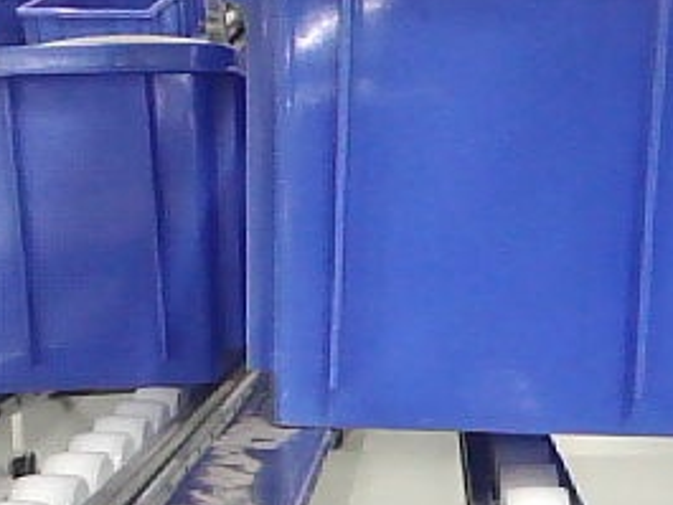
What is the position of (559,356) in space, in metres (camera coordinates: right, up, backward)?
(0.075, -0.035, -0.417)

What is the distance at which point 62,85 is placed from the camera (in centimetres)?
62.4

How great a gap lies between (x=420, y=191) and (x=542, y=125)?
0.045 metres

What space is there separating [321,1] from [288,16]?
0.038 ft

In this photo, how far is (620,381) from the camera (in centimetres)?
41.8

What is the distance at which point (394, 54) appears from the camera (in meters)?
0.404

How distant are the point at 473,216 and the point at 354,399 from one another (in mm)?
73

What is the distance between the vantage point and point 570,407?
0.419 meters

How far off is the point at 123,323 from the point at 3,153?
0.099 m

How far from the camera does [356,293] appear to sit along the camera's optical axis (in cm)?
41.6

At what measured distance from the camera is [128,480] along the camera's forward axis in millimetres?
566

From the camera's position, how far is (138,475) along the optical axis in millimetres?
573

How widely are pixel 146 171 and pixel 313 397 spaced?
24.2cm

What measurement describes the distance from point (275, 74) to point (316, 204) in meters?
0.043

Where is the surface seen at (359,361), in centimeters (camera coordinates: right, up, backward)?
(0.7, -3.7, -41.8)

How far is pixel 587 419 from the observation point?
0.421 meters

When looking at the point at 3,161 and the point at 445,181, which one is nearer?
the point at 445,181

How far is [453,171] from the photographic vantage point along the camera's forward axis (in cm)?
41.0

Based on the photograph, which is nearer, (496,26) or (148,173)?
(496,26)

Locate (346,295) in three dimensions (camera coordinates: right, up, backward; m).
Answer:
(0.003, -0.014, -0.416)

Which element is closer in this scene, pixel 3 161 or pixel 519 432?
pixel 519 432
